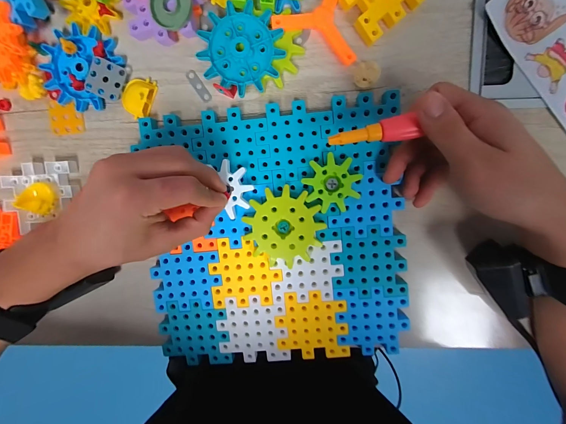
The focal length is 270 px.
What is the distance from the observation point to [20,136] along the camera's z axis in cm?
27.4

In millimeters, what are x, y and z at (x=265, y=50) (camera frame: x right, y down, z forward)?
(-15, -143, 239)

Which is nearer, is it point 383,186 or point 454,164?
point 454,164

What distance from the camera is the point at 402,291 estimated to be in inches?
10.24

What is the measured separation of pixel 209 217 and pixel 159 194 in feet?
0.18

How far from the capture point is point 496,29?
234 millimetres

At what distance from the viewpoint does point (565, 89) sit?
0.24 metres

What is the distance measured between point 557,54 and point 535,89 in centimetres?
3.1

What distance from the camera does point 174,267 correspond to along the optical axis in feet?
0.88

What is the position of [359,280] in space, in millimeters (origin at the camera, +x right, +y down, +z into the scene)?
(74, 66, 261)

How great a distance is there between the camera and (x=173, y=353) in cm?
27.8

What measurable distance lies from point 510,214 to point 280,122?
0.617ft

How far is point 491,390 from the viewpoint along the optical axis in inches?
16.46

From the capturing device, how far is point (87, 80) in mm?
252

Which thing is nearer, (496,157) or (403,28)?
(496,157)

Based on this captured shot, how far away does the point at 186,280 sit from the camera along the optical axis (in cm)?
26.9

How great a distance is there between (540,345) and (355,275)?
0.18 meters

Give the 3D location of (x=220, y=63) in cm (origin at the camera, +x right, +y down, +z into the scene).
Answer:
(-5.6, -13.3, 24.1)

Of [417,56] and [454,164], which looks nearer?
[454,164]

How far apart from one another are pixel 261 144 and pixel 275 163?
0.85 inches

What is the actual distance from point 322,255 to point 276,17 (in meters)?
0.22
